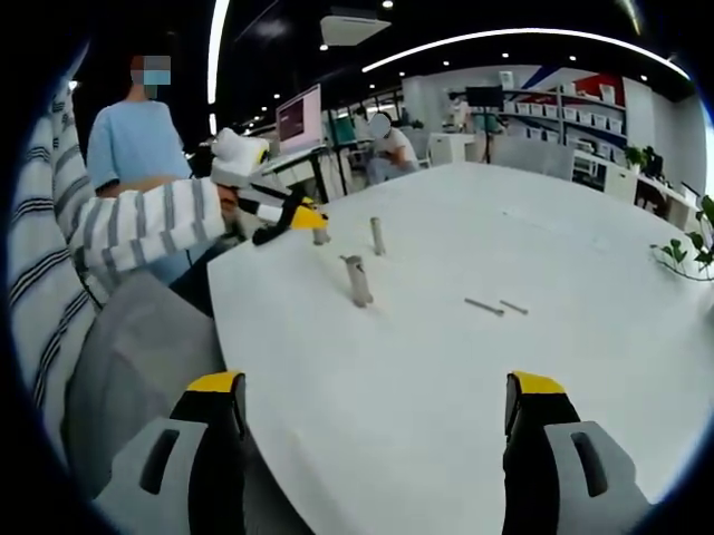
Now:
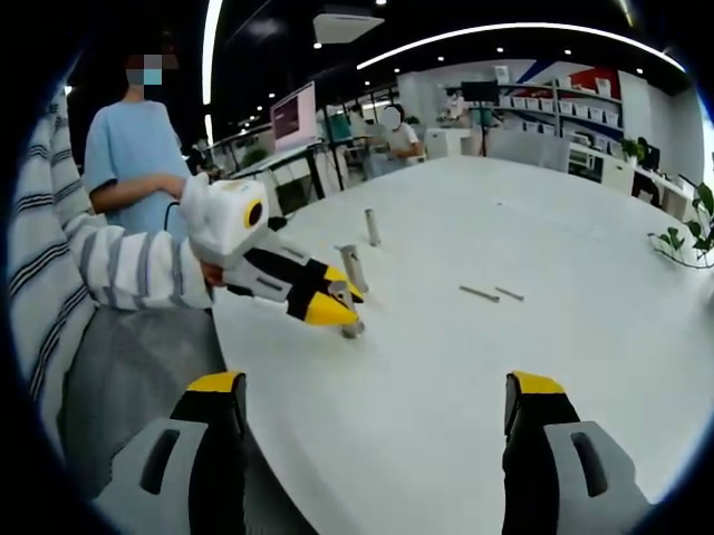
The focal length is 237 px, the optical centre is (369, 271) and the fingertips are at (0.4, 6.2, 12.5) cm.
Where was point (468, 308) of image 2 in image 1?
[472, 320]
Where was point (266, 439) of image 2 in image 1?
[264, 439]
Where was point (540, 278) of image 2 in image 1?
[543, 290]
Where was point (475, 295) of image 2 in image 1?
[480, 309]
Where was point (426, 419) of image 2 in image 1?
[428, 427]
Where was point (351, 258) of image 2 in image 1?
[357, 269]
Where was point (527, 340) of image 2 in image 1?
[529, 353]
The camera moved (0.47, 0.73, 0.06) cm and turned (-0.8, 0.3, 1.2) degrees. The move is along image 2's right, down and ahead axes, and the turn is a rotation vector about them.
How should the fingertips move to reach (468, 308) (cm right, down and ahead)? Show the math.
Same point in image 1: (472, 320)
Lens distortion: small
Without the rotation = (472, 320) rotated by (0.8, -0.3, -1.2) degrees = (471, 314)
Parallax in y = 314 - 308 = 6 px, too small to triangulate
Depth ~ 24.7 cm
Right of the camera ~ 11.1 cm
Down from the camera ~ 4.1 cm
Offset = (right, down, depth) - fingertips = (11.1, 4.1, 24.7) - (0.4, 6.2, 12.5) = (10.7, -2.1, 12.2) cm
If I closed now, would that point be between the fingertips? no
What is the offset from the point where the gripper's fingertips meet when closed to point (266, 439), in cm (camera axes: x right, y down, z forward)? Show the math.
Same point in image 1: (264, 439)
Lens distortion: too large to triangulate
Depth ~ 15.7 cm
Right of the camera ~ -9.3 cm
Down from the camera ~ 15.1 cm
Offset = (right, down, depth) - fingertips = (-9.3, 15.1, 15.7) - (0.4, 6.2, 12.5) = (-9.7, 8.9, 3.2) cm
If I closed now, would that point be between the fingertips? no
